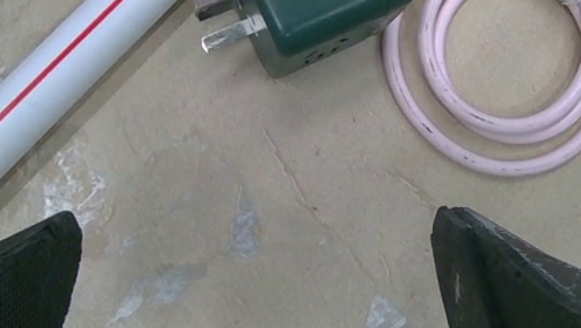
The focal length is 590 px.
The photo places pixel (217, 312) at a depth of 0.250 m.
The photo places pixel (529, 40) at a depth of 0.271 m.
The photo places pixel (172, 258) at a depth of 0.249 m.
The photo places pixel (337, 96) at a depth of 0.259 m.
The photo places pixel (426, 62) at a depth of 0.252 m.
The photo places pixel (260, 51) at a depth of 0.240 m.
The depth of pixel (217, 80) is 0.254 m.
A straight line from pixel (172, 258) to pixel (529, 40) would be 0.189 m long.
